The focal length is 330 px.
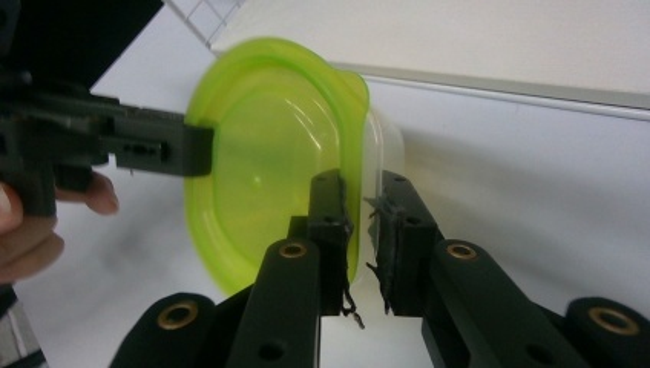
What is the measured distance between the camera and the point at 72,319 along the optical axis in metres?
0.240

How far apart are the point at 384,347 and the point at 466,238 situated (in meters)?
0.061

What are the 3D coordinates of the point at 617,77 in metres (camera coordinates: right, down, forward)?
(0.125, -0.045, 0.141)

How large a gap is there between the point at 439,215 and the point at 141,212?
8.91 inches

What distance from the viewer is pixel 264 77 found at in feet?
0.383

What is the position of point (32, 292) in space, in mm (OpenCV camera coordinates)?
(-244, 91, 277)

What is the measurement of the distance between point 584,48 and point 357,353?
17.4 cm

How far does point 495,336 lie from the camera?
48 mm

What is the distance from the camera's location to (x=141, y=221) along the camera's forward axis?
10.20 inches

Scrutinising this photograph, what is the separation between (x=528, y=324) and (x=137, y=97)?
41.0 cm

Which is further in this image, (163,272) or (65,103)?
(163,272)

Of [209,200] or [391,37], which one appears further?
[391,37]

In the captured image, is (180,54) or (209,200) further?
(180,54)

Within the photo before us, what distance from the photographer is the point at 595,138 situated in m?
0.147

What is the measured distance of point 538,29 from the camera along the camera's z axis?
168 millimetres

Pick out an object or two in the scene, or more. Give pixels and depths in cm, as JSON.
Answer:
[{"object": "container", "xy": [269, 154], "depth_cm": 12.4}]

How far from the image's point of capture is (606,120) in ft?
0.487

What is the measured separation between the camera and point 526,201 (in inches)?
5.79
